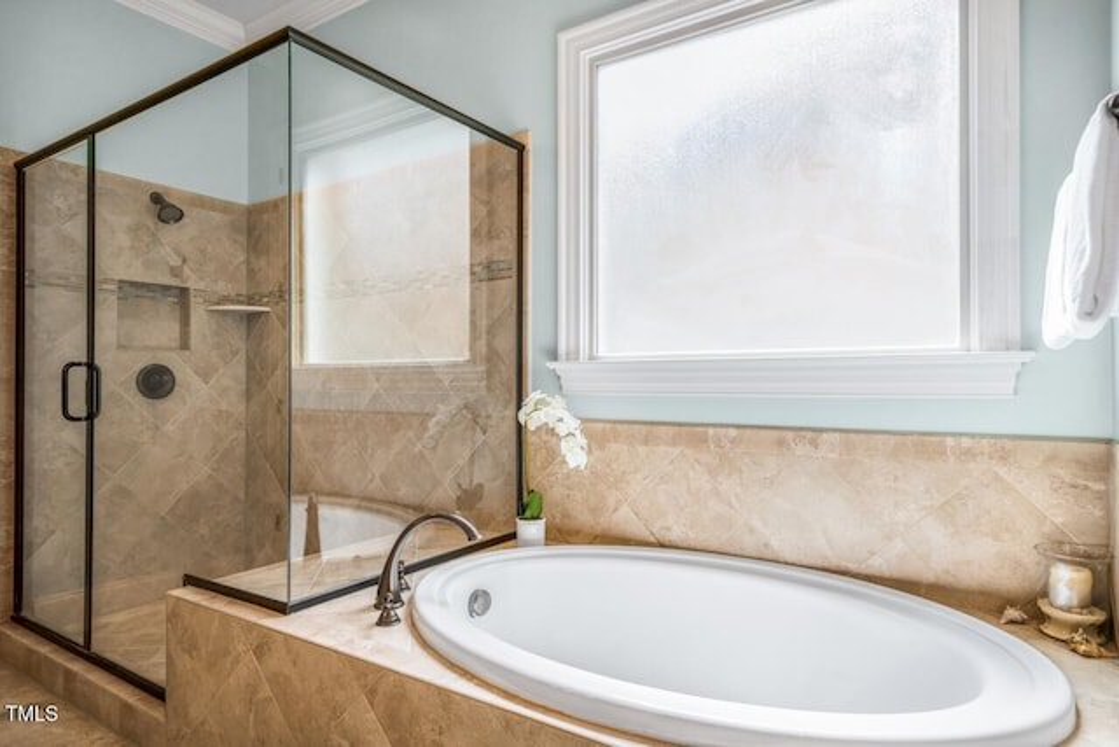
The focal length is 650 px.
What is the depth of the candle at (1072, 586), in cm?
135.4
